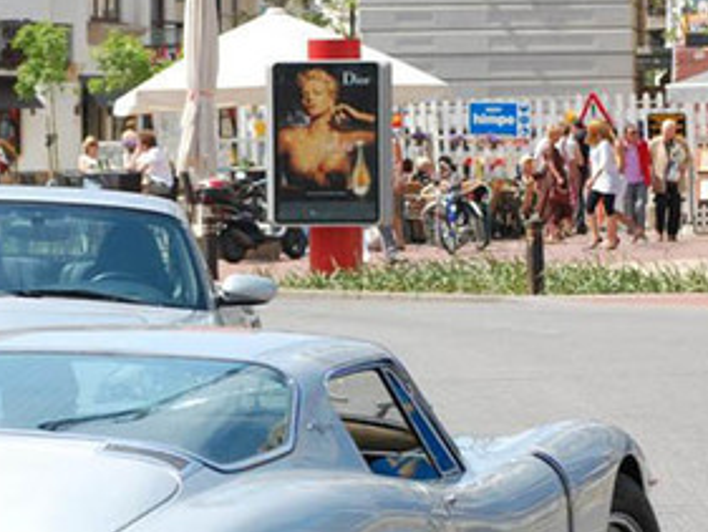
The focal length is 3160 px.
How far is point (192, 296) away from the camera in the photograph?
1466 centimetres

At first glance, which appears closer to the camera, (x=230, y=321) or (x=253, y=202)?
(x=230, y=321)

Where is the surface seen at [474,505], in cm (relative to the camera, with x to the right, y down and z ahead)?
(32, 63, 829)

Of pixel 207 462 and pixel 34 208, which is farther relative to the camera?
pixel 34 208

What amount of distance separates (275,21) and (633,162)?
6.01m

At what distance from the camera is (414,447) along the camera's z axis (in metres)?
8.53

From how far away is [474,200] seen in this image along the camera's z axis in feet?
153

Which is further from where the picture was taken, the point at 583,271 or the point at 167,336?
the point at 583,271

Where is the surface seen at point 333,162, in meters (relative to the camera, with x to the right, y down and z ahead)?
(-0.24, -1.23, 37.73)

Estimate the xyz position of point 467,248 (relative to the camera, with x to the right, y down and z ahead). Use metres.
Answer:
(1.68, -0.26, 47.07)

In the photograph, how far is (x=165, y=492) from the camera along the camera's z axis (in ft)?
23.8

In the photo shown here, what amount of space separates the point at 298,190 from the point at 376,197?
0.93 metres

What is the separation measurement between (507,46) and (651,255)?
24.2m

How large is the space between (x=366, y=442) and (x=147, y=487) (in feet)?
4.49

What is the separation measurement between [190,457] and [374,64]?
30267 mm

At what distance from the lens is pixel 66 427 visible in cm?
783

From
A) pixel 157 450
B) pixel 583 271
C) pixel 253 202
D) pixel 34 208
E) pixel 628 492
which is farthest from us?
pixel 253 202

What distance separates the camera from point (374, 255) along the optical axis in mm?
45079

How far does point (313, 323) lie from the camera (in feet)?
97.1

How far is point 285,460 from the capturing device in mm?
7737

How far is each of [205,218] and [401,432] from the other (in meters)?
33.0

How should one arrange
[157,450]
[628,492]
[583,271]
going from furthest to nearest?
[583,271] > [628,492] > [157,450]

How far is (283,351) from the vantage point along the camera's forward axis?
8288 millimetres
